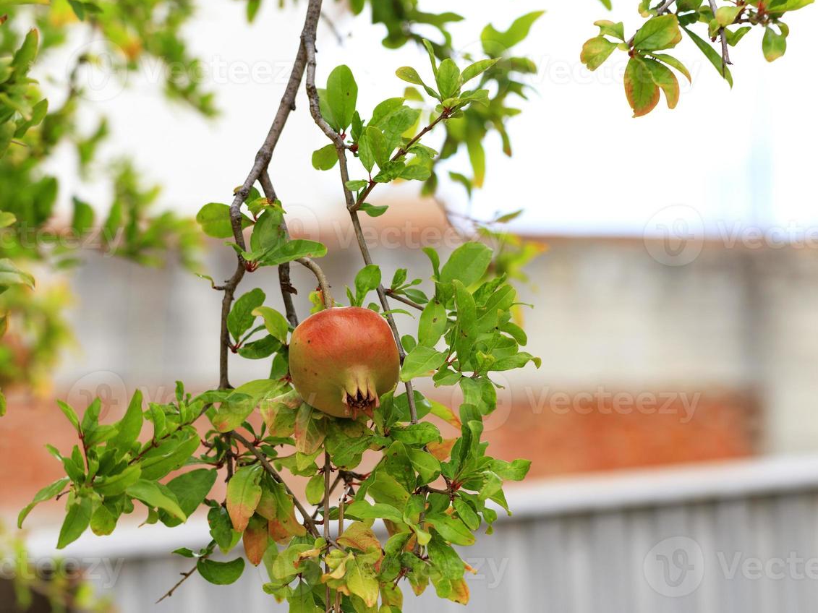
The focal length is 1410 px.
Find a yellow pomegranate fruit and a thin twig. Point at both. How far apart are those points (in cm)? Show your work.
Yellow pomegranate fruit: at (343, 361), depth ≈ 92.7 cm
Thin twig: at (351, 198), depth ≈ 95.7 cm
Gap in the image plane ≈ 10.9 cm
Depth gap = 95.7 - 92.7 = 3.0 cm
Total distance = √(gap in the image plane² + depth gap²) = √(10.9² + 3.0²) = 11.3 cm
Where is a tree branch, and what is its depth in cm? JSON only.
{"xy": [286, 266], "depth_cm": 100.4}
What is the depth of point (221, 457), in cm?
106.7
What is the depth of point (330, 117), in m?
1.004
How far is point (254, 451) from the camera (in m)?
1.020
